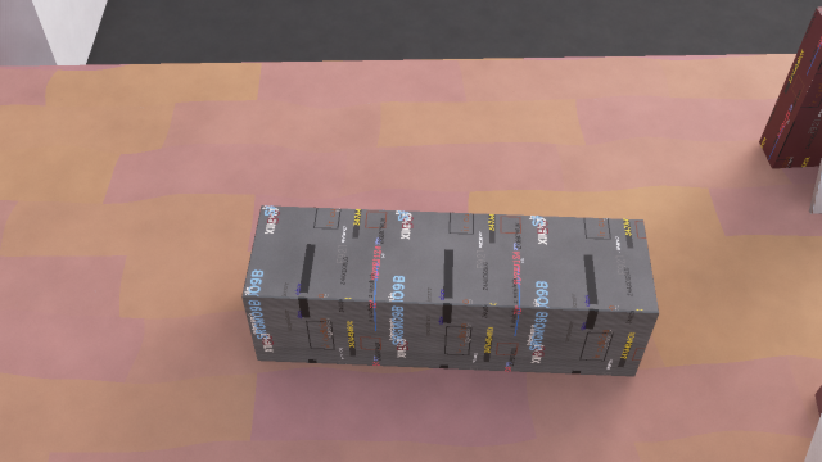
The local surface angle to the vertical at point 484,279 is 90°.
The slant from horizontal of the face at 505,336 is 90°.
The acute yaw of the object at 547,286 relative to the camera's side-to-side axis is 3°.
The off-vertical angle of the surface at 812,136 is 0°.
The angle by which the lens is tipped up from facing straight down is 40°.
